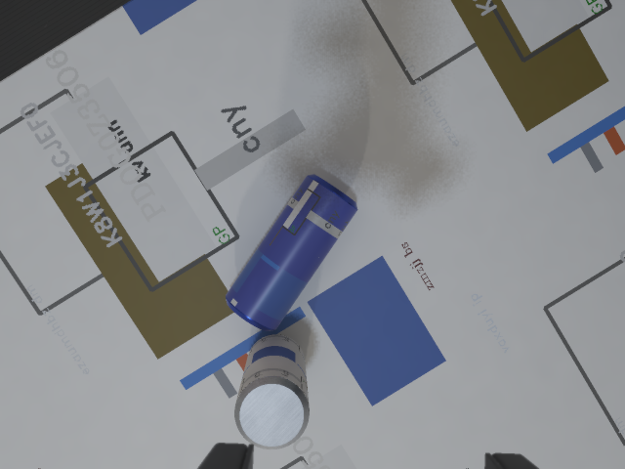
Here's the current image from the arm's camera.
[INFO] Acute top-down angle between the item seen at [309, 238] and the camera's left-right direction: 56 degrees
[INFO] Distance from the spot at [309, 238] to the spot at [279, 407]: 14.1 cm
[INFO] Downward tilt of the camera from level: 86 degrees
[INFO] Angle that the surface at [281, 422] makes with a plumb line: 90 degrees
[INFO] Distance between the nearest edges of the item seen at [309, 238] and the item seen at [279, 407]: 0.9 cm
